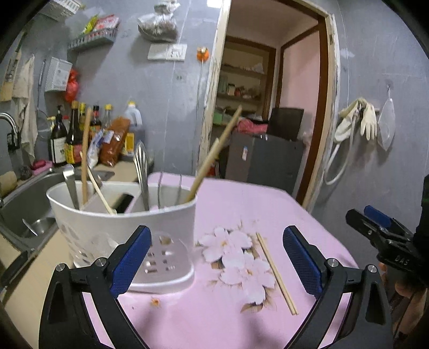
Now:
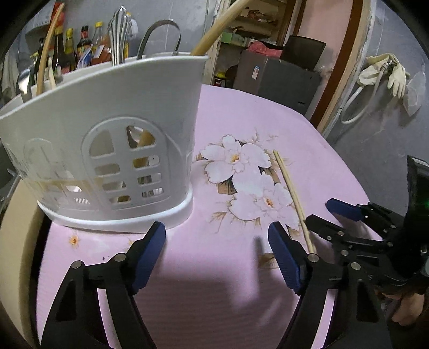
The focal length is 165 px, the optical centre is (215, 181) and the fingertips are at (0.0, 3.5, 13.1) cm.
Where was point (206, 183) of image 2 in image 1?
[203, 262]
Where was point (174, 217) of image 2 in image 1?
[182, 284]
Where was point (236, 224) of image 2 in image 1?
[225, 287]
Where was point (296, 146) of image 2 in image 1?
[275, 225]
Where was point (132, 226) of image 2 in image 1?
[154, 288]
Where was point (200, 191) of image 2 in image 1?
[199, 267]
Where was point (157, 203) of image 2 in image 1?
[171, 274]
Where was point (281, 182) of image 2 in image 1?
[260, 256]
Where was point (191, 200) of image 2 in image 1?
[193, 273]
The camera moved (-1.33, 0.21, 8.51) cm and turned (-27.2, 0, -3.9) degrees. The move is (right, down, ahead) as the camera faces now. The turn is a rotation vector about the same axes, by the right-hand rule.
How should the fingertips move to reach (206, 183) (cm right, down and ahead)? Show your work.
In image 1: (203, 262)
Lens distortion: small
Without the rotation = (203, 262) rotated by (27.2, 0, 3.9) degrees = (202, 177)
Shift in y = 177 - 183 = -6 px, too small to triangulate
Depth by eye ≈ 17.8 cm
Right of the camera = (x - centre x) × depth / focal length = (206 - 215) × 17.8 / 165 = -1.0 cm
Down from the camera = (y - centre y) × depth / focal length = (183 - 181) × 17.8 / 165 = 0.2 cm
Offset = (right, down, depth) - fingertips = (-1.0, 0.2, 17.8) - (0.0, 3.5, 13.1) = (-1.0, -3.3, 4.7) cm
Is that point where the fingertips would close? no
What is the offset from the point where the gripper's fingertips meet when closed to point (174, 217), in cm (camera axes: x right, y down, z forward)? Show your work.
In image 1: (182, 284)
Lens distortion: too large to triangulate
Depth by eye ≈ 13.1 cm
Right of the camera ≈ -3.4 cm
Down from the camera ≈ 3.0 cm
Offset = (right, down, depth) - fingertips = (-3.4, 3.0, 13.1) - (0.0, 3.5, 13.1) = (-3.4, -0.5, 0.0) cm
Is that point where the fingertips would close? maybe
